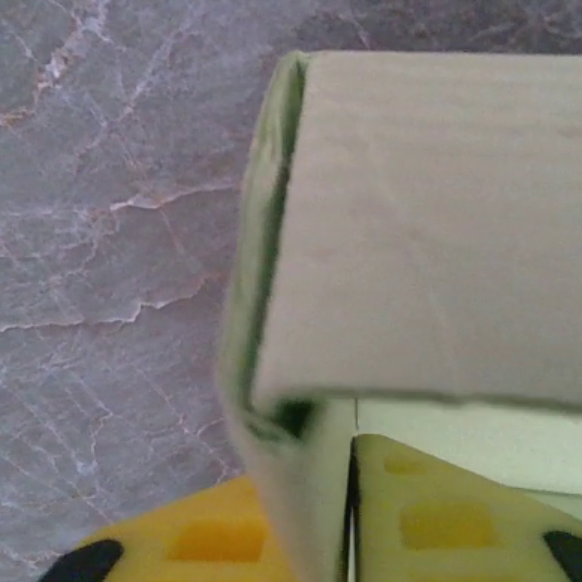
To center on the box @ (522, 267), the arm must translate right.
